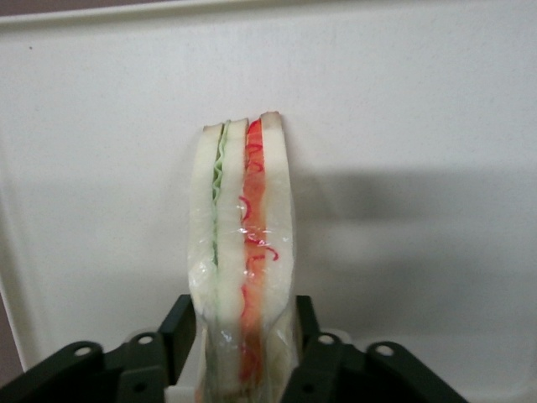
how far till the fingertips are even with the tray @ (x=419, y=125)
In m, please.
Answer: 0.039
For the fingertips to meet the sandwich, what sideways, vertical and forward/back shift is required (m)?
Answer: left 0.000; up 0.038; back 0.012
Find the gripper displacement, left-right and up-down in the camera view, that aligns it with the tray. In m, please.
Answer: right 0.099; up 0.094
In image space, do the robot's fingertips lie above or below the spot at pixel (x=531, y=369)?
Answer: above
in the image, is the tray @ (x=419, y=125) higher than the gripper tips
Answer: yes
